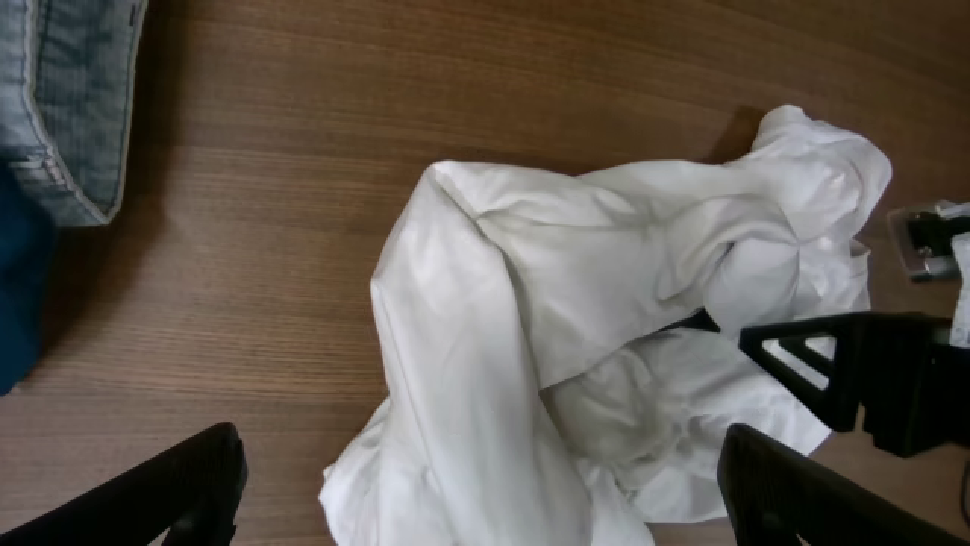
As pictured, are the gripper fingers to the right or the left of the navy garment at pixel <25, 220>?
right

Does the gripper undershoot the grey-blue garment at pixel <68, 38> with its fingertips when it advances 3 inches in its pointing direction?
yes

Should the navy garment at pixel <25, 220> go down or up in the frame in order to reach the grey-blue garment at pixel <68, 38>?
up

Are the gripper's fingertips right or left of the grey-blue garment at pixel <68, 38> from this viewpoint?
right

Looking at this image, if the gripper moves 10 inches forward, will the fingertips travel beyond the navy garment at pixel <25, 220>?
yes

